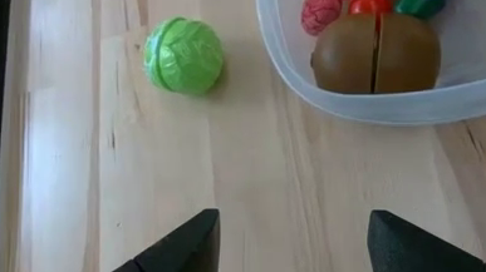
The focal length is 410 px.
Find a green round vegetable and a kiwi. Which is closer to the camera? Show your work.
Green round vegetable: pixel (185, 57), depth ≈ 24.6 cm
Kiwi: pixel (376, 53), depth ≈ 20.0 cm
Depths: 20.0 < 24.6
Answer: kiwi
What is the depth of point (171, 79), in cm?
25.2
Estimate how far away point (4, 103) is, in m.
0.333
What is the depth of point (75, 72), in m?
0.319
